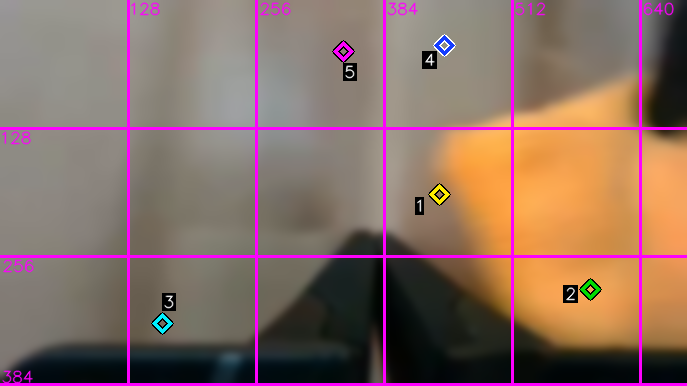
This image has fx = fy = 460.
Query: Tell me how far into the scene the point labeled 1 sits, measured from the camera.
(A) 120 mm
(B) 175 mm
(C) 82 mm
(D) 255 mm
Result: A
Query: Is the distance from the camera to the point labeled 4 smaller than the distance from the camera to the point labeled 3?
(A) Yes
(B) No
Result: B
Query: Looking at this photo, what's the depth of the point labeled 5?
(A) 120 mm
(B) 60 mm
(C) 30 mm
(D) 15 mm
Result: A
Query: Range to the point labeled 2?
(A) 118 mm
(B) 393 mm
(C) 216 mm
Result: A
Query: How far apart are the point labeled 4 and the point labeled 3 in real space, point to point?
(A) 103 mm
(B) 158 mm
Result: A
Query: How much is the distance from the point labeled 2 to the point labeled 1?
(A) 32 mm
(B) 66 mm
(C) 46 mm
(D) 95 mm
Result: C
